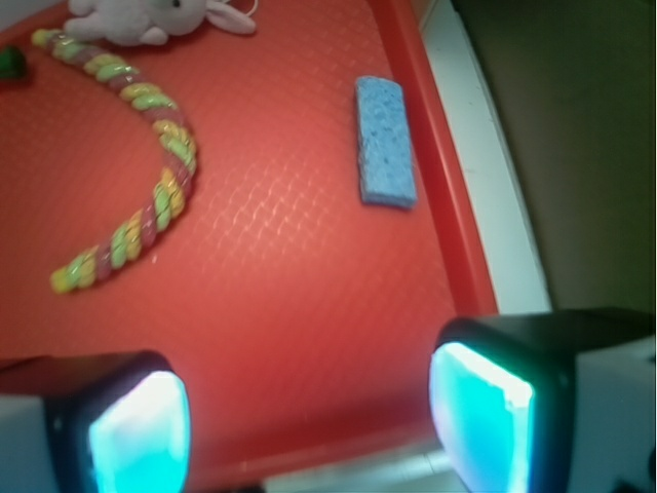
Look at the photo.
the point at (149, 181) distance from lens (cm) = 19.4
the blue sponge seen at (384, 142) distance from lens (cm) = 19.0
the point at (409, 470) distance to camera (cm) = 18.4
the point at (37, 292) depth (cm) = 18.8
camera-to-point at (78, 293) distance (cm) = 18.9
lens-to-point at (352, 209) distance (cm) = 19.9
